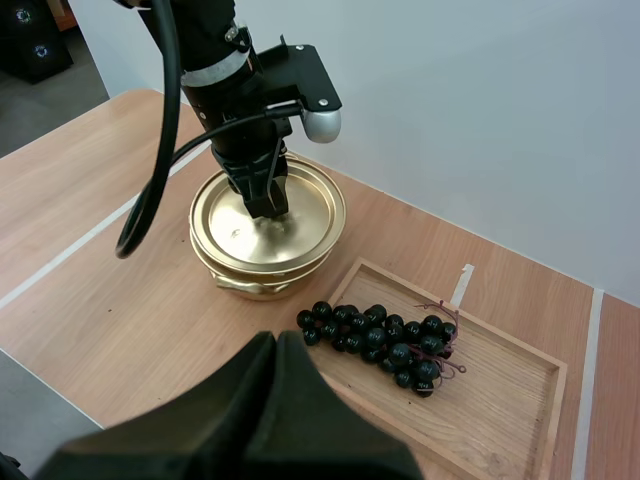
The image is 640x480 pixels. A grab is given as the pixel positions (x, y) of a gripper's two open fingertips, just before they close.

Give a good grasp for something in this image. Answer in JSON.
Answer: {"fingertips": [[369, 368], [372, 306]]}

